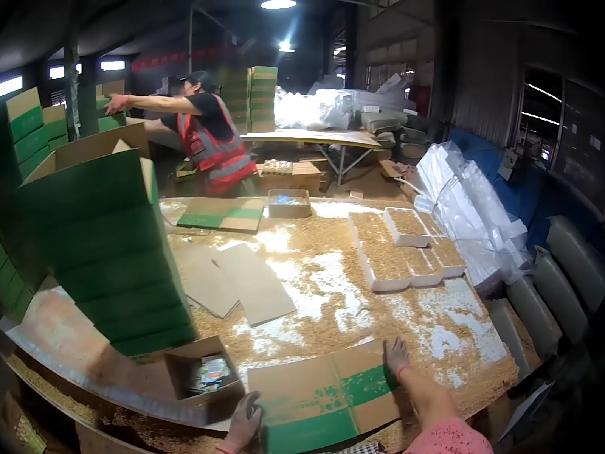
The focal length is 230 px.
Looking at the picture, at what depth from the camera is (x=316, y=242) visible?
1.113 metres

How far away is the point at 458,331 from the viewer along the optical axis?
706 mm

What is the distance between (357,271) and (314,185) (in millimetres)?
1431

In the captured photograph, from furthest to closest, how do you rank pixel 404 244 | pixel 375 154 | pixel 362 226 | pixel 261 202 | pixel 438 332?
pixel 375 154
pixel 261 202
pixel 362 226
pixel 404 244
pixel 438 332

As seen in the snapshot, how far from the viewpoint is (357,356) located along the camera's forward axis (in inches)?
24.43

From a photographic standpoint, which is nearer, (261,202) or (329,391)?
(329,391)

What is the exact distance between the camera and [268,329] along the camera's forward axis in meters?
0.703

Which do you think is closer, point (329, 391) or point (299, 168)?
point (329, 391)

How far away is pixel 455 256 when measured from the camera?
96.3 cm

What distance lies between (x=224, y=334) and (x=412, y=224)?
0.949 meters

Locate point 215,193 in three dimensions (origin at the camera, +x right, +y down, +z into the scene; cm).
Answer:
(-49.5, -19.3, 125.1)

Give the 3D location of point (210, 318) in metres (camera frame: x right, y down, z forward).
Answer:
(-0.302, 0.309, 0.688)

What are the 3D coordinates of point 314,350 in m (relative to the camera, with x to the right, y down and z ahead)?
(0.044, 0.383, 0.650)

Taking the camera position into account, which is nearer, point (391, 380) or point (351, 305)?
point (391, 380)

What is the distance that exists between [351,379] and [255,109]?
10.054 feet

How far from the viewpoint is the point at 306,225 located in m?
1.211

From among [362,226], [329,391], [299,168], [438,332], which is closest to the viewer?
[329,391]

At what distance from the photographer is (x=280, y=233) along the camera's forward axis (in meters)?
1.139

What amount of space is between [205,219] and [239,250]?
29.1cm

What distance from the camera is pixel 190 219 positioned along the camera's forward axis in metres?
1.112

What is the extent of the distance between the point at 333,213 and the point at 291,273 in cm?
53.5

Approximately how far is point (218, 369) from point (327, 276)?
0.558m

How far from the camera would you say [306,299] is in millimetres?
822
